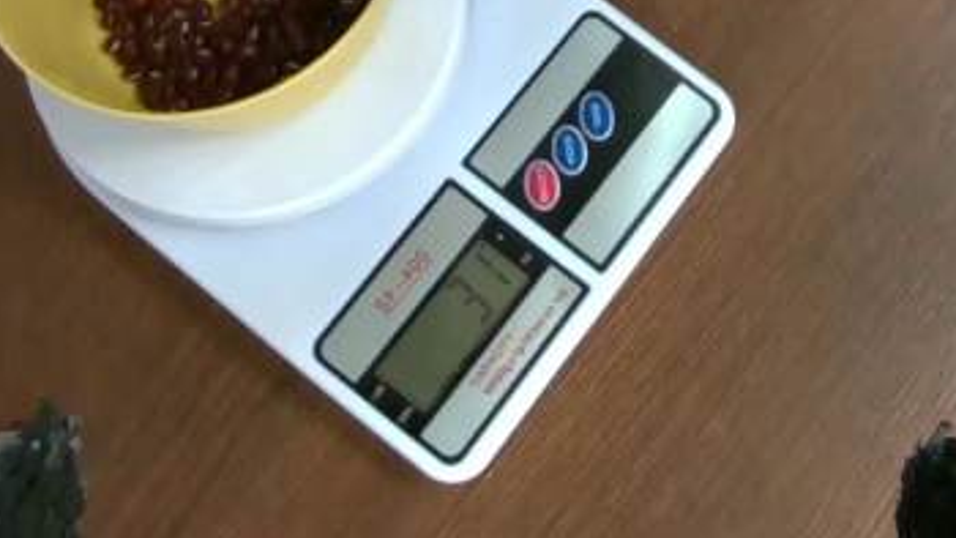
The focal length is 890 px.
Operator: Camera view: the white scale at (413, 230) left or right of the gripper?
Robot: left
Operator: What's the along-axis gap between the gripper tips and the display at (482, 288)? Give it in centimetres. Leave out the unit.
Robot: 15.8
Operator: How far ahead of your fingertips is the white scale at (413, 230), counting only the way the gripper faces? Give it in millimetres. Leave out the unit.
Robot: 167
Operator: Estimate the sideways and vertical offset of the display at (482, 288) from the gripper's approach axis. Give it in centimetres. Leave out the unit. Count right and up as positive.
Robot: [-0.7, -8.2]
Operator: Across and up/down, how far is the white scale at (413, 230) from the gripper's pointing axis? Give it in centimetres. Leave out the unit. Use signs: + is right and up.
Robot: [-2.8, -6.7]
